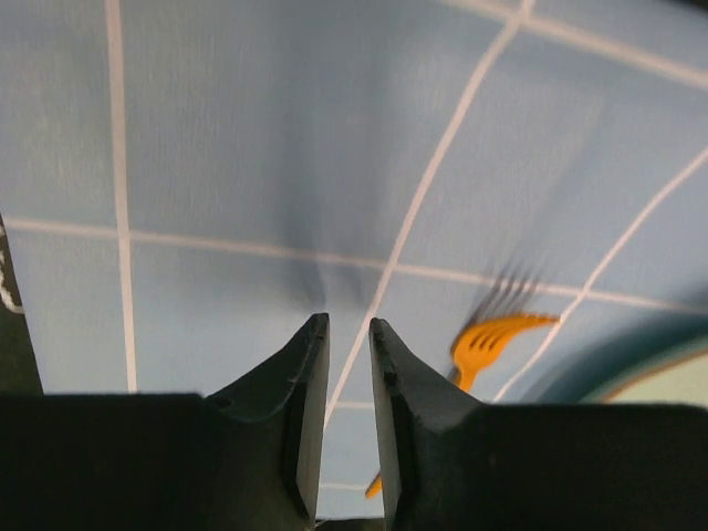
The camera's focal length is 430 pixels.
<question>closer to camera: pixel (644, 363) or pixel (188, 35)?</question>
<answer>pixel (188, 35)</answer>
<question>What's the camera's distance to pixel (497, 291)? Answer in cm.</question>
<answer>16.1 cm</answer>
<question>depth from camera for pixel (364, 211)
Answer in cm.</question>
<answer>13.0 cm</answer>
